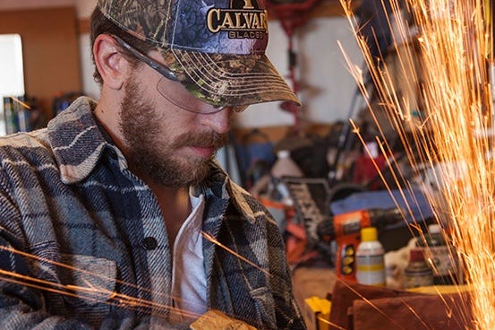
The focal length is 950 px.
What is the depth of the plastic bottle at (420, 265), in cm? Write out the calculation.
Opposite edges: (419, 247), (419, 288)
Physical span ≈ 15.4 cm
Span in the image = 288 − 247 = 41 px
Depth = focal length × physical span / span in the image = 950 × 15.4 / 41 = 356.8 cm
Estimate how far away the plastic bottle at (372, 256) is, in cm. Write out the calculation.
Opposite edges: (369, 226), (370, 286)
Physical span ≈ 22.7 cm
Span in the image = √((370 − 369)² + (286 − 226)²) = 60 px
Depth = focal length × physical span / span in the image = 950 × 22.7 / 60 = 359.4 cm
